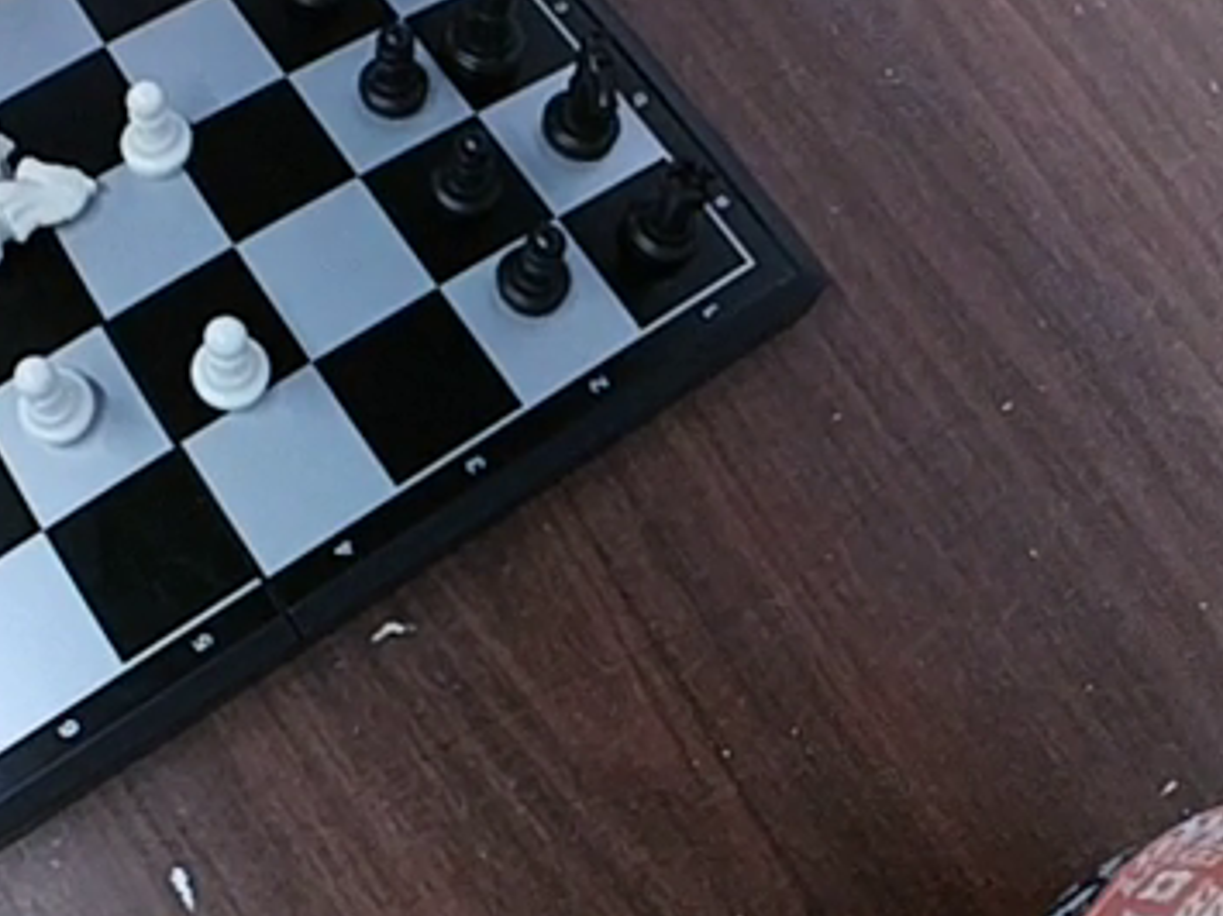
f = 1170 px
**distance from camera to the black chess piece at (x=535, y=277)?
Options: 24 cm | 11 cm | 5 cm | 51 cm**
24 cm

